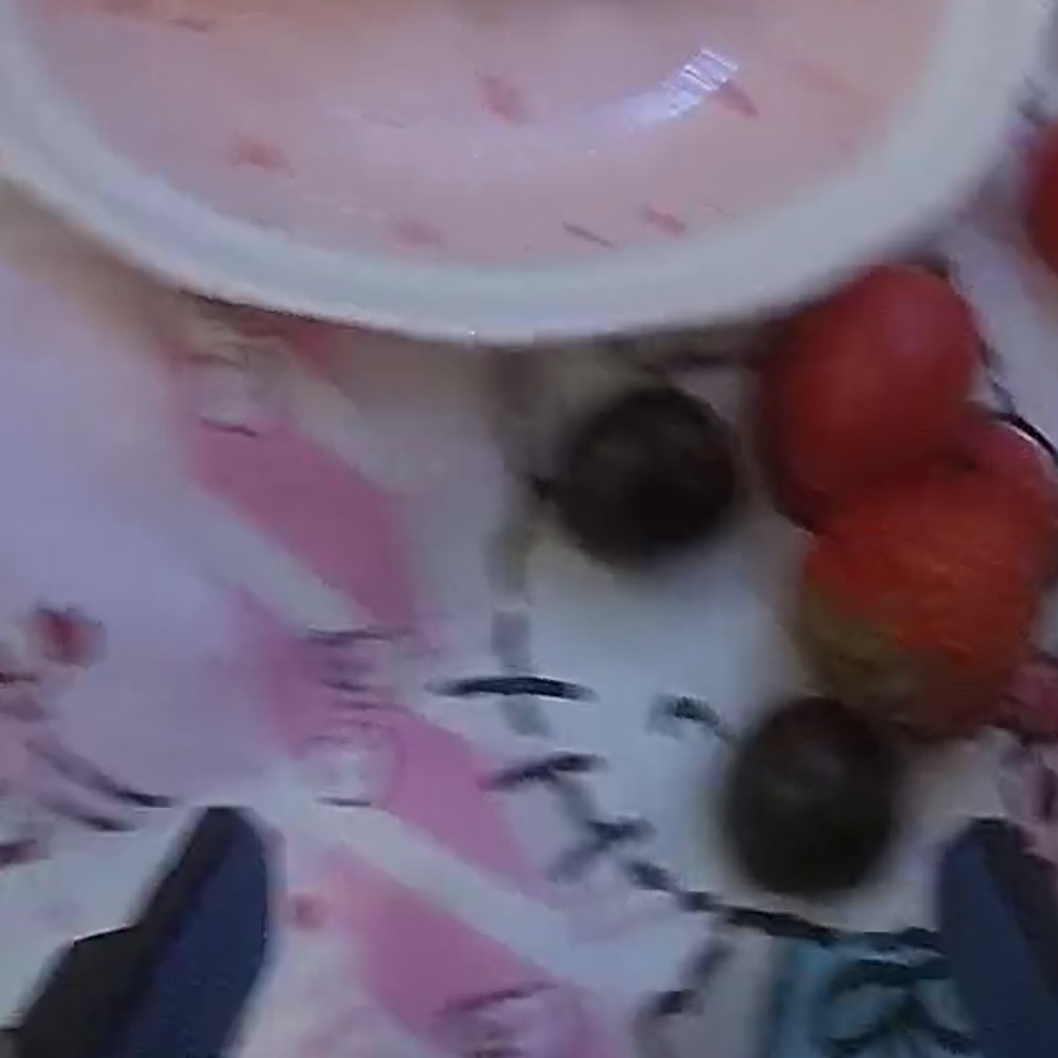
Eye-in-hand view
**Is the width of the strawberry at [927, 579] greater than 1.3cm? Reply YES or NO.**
YES.

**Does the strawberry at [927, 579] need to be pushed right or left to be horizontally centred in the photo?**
left

